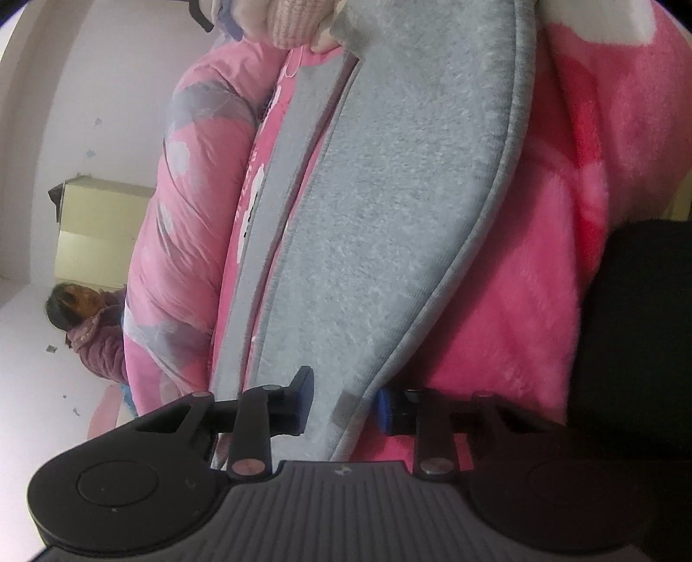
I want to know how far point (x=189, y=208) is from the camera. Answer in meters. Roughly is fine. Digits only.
0.65

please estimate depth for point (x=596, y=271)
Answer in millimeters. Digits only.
82

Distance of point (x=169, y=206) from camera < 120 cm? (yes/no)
yes

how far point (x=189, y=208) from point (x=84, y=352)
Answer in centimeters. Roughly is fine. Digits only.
68

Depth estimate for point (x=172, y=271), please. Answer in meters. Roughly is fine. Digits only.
0.66

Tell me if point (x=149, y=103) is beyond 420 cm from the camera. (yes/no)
no

